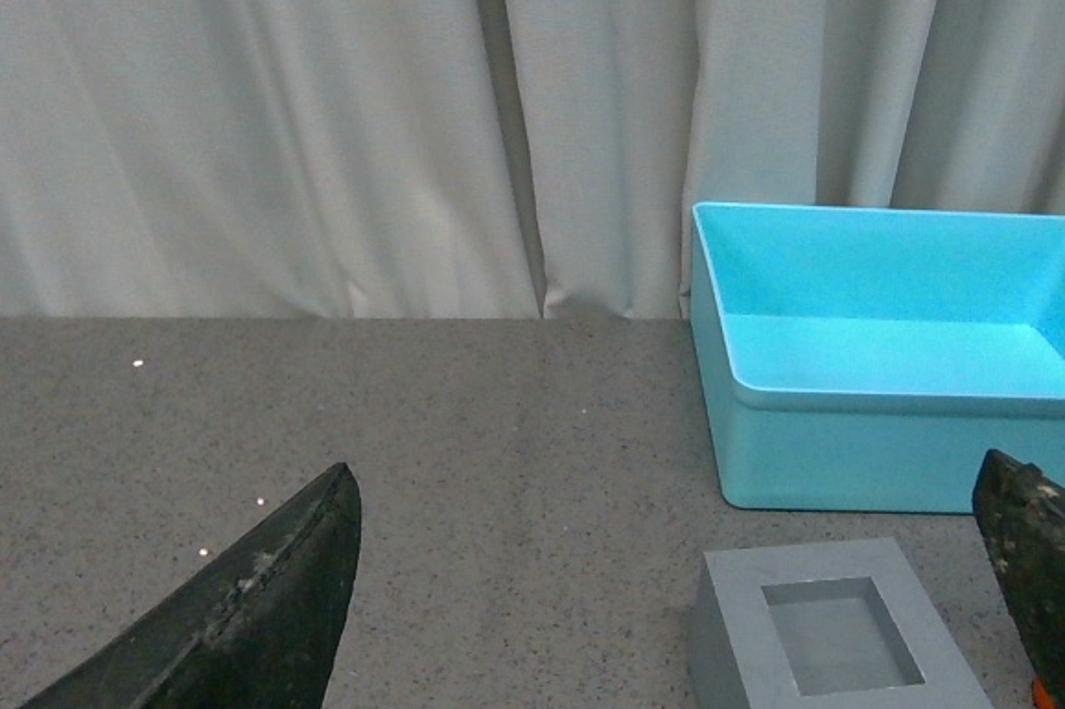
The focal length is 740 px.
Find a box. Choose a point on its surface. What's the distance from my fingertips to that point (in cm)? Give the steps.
Where the fingertips would meet: pixel (663, 479), depth ≈ 10.2 cm
Box: pixel (830, 667), depth ≈ 29.6 cm
Ahead = object depth - fingertip depth = 29.6 - 10.2 = 19.4 cm
Right of the fingertips ≈ 8.7 cm
Down from the fingertips ≈ 11.2 cm
Distance = sqrt(ahead^2 + right^2 + down^2) = sqrt(19.4^2 + 8.7^2 + 11.2^2) = 24.0 cm
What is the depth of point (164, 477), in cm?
46.2
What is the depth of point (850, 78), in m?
0.545
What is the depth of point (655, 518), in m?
0.444
